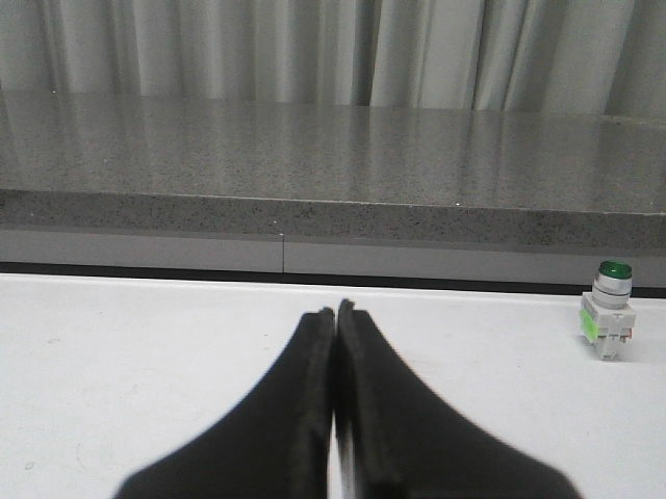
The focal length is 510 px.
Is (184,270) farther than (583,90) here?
No

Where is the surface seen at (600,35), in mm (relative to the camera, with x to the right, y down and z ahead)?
(549, -392, 1057)

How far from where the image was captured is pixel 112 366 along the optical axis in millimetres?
410

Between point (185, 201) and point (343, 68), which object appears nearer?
point (185, 201)

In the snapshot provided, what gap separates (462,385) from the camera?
1.321 ft

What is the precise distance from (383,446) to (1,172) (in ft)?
2.047

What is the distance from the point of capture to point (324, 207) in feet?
1.663

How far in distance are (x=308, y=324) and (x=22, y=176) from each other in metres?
0.551

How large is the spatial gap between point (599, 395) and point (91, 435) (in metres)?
0.369

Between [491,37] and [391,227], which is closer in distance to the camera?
[391,227]

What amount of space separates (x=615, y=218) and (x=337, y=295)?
283 mm

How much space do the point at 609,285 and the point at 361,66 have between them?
0.780 m

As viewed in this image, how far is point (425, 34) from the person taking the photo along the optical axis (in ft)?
3.442

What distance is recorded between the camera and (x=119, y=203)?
1.678ft

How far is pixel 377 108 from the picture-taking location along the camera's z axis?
41.91 inches

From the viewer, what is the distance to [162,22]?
106.3 cm

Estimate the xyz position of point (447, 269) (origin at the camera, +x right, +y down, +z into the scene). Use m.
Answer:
(0.122, 0.046, 0.546)

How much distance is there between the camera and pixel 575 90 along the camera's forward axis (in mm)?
1111

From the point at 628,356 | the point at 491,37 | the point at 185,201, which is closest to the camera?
the point at 628,356

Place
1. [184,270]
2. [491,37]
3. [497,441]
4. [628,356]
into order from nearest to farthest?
[497,441]
[628,356]
[184,270]
[491,37]

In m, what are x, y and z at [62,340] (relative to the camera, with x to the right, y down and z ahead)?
(-0.232, 0.098, 0.440)

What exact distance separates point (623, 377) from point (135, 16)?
1.038m

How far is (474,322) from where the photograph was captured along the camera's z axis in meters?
0.486
